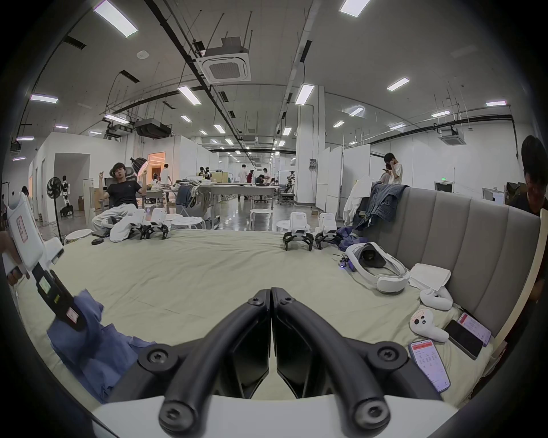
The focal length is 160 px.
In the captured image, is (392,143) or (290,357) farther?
(392,143)

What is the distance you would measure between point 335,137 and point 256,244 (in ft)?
25.740

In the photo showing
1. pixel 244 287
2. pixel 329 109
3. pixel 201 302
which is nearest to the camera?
pixel 201 302

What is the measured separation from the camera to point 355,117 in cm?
608.2

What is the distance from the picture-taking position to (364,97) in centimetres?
501.1

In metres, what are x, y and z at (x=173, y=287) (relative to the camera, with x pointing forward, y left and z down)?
(0.420, 0.321, 0.216)

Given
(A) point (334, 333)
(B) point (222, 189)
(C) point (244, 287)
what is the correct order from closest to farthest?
(A) point (334, 333) < (C) point (244, 287) < (B) point (222, 189)

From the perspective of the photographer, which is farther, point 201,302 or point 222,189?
point 222,189

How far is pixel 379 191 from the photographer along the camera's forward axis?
2.478 ft

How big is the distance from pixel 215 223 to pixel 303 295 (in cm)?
273.1

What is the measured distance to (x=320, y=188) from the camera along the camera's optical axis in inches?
201.04

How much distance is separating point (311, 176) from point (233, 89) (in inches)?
193.69

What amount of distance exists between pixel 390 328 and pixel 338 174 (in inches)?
150.48

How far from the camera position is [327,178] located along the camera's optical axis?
4.493 meters

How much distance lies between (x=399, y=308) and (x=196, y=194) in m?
2.507

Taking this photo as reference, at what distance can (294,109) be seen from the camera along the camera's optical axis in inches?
234.84

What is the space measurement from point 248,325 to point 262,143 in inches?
317.39

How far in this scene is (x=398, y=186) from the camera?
61.7 centimetres

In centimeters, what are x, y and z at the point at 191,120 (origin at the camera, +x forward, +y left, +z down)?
(610.9, 392.8, -470.6)

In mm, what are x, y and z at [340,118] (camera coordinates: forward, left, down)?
(6184, -3084, -4686)

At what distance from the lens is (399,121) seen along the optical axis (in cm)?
563.8

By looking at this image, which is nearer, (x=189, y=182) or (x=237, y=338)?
(x=237, y=338)

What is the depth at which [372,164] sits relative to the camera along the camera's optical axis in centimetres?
678.5
